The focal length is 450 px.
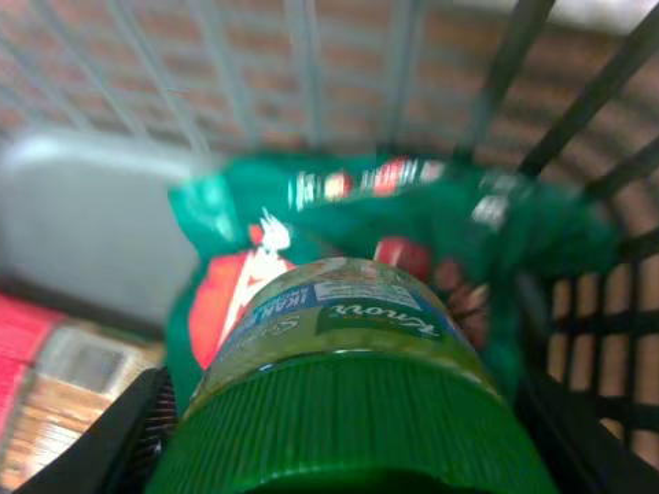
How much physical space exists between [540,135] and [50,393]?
0.861ft

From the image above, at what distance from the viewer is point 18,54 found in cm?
21.5

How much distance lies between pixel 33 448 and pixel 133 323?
75 millimetres

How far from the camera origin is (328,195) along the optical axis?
184mm

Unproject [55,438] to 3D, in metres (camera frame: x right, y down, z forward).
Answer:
(-0.133, 0.093, 0.225)

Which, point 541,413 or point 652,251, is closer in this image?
point 541,413

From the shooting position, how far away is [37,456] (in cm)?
22.4

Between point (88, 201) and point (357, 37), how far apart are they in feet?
0.688

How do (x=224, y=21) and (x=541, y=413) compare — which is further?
(x=224, y=21)

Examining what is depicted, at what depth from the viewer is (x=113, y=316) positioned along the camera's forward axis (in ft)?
0.890

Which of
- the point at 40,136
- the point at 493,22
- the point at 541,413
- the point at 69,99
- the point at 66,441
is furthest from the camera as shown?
the point at 40,136

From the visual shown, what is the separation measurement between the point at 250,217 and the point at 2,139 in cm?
17.3

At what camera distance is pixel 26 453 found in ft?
0.738

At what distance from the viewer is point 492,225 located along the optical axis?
0.479 feet

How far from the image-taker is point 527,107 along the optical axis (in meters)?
0.166

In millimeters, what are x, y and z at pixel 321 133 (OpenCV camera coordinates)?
(-3, -56, 222)

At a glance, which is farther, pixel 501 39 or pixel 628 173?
pixel 628 173

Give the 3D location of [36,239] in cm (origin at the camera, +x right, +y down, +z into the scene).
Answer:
(-17.8, -0.5, 28.3)

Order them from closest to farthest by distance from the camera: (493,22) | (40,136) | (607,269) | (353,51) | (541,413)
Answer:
(541,413)
(493,22)
(353,51)
(607,269)
(40,136)

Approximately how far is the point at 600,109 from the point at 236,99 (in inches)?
6.02

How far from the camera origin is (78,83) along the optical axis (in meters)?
0.228

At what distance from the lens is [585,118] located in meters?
0.159

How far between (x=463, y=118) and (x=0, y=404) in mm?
261
